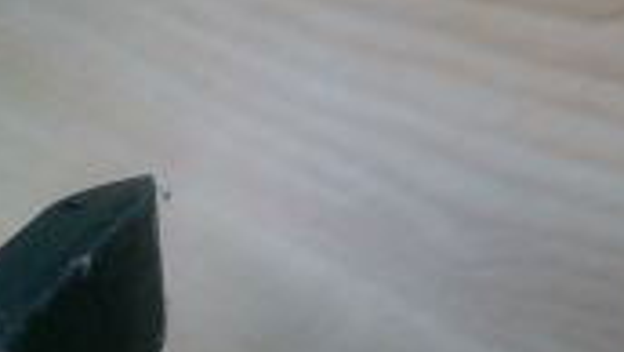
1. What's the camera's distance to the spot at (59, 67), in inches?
7.2
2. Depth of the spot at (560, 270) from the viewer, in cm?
12.5
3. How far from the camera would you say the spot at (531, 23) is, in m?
0.160
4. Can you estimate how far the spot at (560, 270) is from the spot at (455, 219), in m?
0.020
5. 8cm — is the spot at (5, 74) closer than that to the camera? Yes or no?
no
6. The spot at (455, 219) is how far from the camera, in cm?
13.5
